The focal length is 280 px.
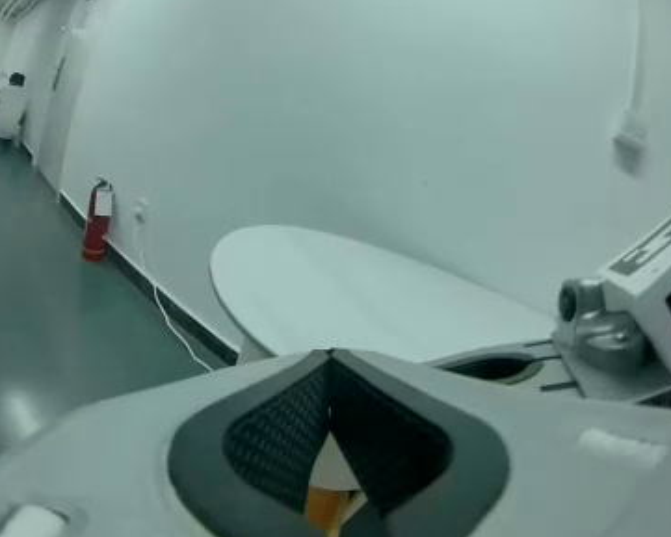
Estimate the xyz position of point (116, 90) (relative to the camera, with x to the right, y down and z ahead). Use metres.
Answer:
(-1.417, -1.069, 1.272)

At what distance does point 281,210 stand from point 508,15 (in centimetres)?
100.1

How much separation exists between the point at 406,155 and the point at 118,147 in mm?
1651

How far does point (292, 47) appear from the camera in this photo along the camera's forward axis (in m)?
0.825

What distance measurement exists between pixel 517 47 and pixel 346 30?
565mm

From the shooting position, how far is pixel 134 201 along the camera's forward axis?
4.289 feet

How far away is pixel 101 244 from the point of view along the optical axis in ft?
4.622

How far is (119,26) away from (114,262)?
1658mm

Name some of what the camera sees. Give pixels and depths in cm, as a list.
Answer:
- white wall (396, 78): 72.8 cm
- fire extinguisher (92, 220): 128.8 cm

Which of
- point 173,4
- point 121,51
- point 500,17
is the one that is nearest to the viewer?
point 500,17

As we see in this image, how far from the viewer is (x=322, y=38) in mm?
777

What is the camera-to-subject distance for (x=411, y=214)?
2.666ft

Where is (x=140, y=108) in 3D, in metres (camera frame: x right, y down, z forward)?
(-1.094, -0.839, 1.195)

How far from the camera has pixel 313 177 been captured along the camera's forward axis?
904 millimetres

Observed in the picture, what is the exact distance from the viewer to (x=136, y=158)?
1256 mm

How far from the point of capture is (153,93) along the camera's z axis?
3.739 ft

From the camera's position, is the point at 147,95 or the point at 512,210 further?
the point at 147,95

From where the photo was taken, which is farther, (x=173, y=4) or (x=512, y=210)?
(x=173, y=4)
